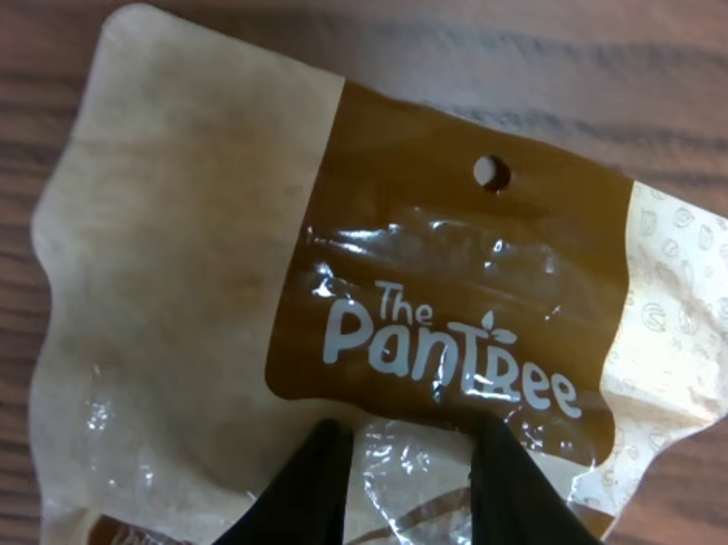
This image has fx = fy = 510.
<question>Teleop here, how wide is the brown header near (456, 287) so I can set the jaws? In inches, please. Answer in a sentence.</question>
<answer>The width across the brown header near (456, 287) works out to 2.6 inches.</answer>
<question>Need depth of the brown header near (456, 287) from the camera. In inches, please. Answer in a sentence.</question>
<answer>Seen from the camera, the brown header near (456, 287) lies at a depth of 3.8 inches.</answer>
